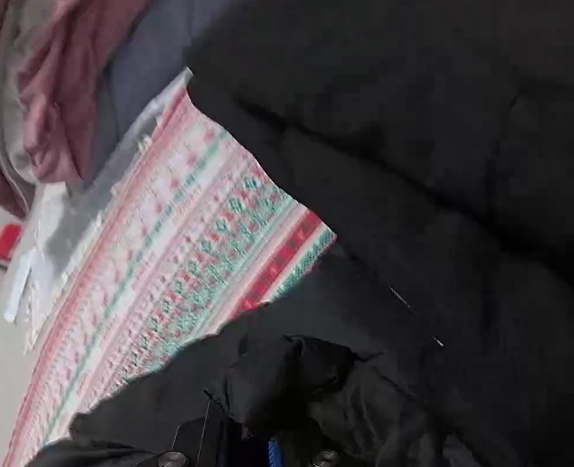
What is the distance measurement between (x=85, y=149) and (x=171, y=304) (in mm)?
305

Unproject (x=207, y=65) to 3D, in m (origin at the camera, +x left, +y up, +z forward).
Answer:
(0.037, 0.084, 0.163)

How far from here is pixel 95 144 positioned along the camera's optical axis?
0.464 metres

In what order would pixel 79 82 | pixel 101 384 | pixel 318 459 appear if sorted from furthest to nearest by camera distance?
pixel 79 82 → pixel 101 384 → pixel 318 459

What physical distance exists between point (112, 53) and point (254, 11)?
0.385 meters

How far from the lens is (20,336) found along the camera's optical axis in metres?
0.601

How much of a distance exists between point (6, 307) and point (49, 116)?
0.780m

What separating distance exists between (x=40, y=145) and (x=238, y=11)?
40.0 centimetres

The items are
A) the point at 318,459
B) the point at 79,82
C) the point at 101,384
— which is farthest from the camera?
the point at 79,82

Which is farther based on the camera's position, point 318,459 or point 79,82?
point 79,82

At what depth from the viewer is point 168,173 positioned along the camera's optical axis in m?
0.388

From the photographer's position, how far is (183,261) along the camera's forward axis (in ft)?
1.019

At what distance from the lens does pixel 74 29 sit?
0.357 m

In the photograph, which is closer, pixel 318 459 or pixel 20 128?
pixel 318 459

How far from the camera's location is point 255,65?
13.7 centimetres

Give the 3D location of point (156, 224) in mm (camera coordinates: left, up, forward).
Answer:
(136, 12, 363)

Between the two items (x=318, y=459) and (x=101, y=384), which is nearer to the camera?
(x=318, y=459)

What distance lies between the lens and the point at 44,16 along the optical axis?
1.065 feet

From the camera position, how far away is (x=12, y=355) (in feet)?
1.982

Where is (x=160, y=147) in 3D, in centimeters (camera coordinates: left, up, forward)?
(15.4, 11.0, 42.4)

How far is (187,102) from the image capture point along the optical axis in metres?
0.420

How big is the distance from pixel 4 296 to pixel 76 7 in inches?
40.77

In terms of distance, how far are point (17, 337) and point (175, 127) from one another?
609 millimetres
